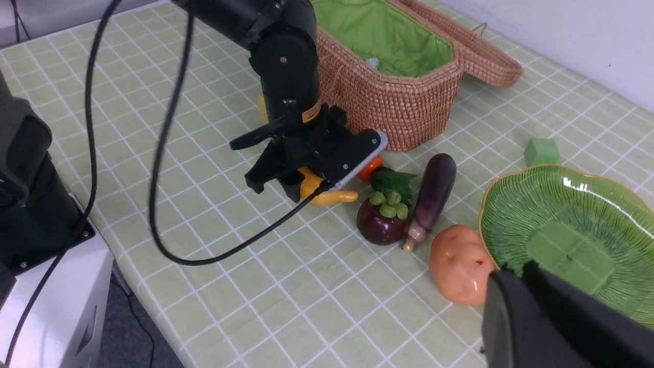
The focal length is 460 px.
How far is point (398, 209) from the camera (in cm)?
55.5
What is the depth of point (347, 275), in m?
0.553
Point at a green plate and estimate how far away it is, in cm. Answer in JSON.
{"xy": [564, 219], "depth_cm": 62.6}
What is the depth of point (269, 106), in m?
0.461
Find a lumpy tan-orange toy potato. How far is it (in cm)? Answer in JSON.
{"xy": [462, 266], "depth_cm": 50.2}
